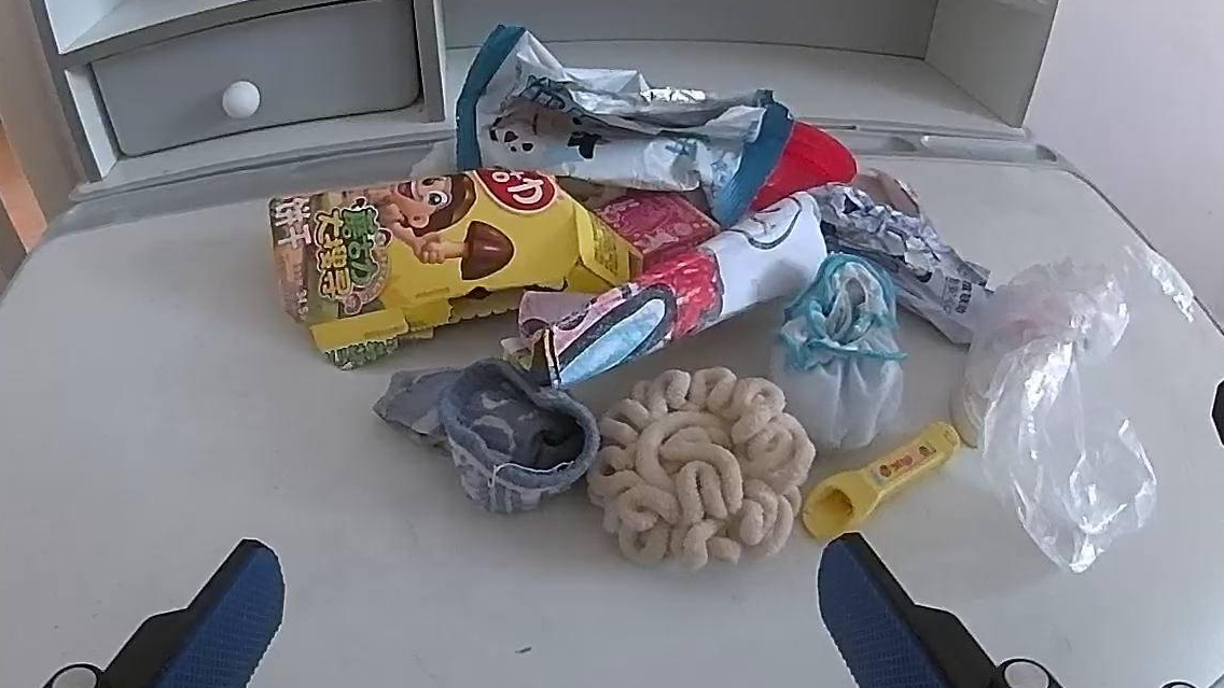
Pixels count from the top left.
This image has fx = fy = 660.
Between saying the yellow tube is on the photo's right and saying it is on the photo's left, which is accurate, the first or the second?
the first
Going by the picture, should the yellow tube be shifted right or left to make it more off-centre?
right
